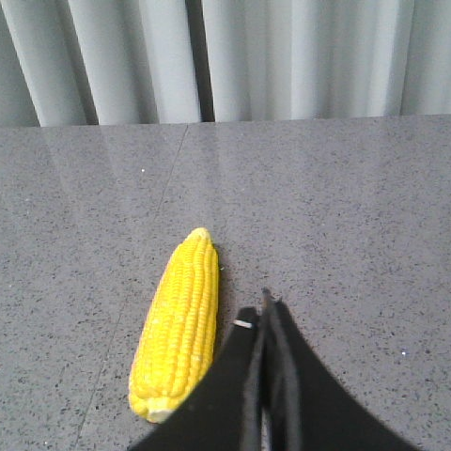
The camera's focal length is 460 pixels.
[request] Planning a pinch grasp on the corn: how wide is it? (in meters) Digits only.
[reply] 0.049
